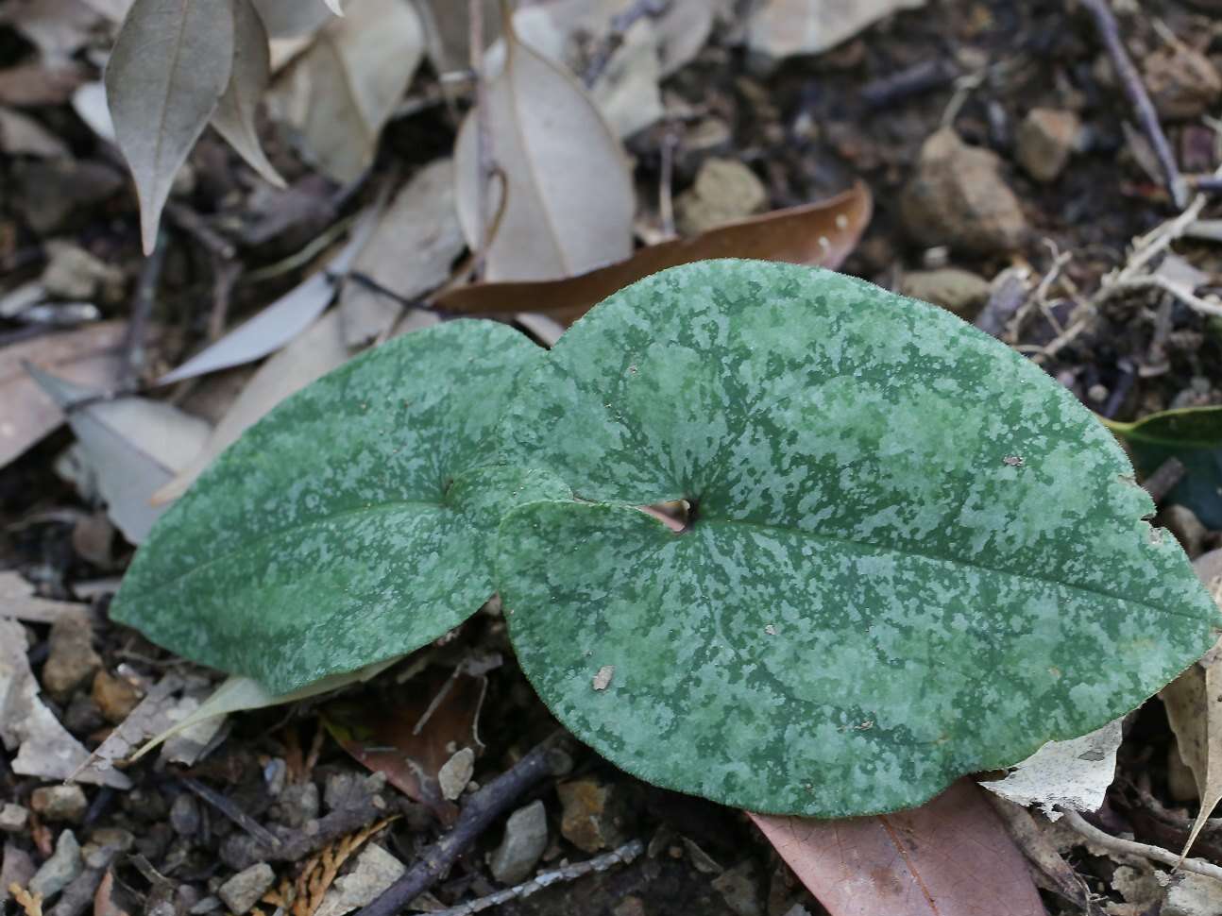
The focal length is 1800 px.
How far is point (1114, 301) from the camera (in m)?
0.256
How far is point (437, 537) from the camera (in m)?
0.223
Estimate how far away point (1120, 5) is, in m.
0.284
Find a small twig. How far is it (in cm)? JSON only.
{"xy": [533, 887], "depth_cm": 22.1}
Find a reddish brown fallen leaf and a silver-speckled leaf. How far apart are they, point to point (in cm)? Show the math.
Reddish brown fallen leaf: at (722, 241), depth ≈ 26.2 cm
Silver-speckled leaf: at (827, 544), depth ≈ 21.0 cm
Difference in the image plane ≈ 4.5 cm
Depth difference = 26.2 − 21.0 = 5.2 cm
Total distance = √(difference in the image plane² + depth difference²) = √(4.5² + 5.2²) = 6.9 cm
